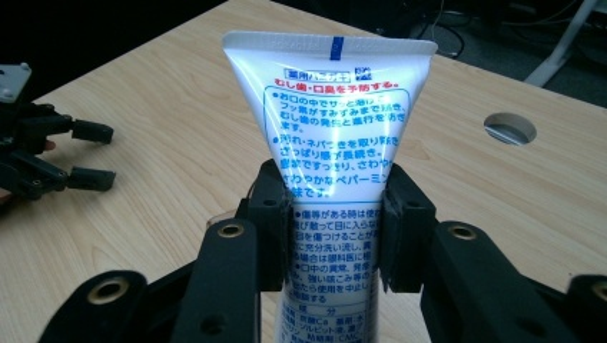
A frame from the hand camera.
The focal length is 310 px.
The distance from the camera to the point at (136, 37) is 0.71 m.
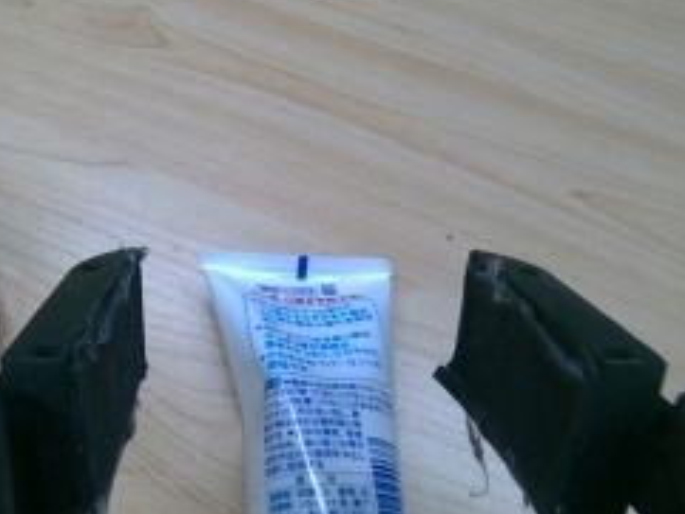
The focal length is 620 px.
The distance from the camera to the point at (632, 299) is 0.22 m.
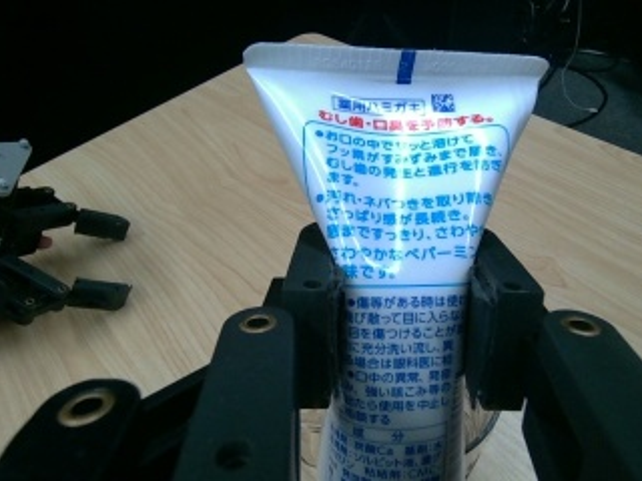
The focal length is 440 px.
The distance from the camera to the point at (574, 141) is 0.40 m.
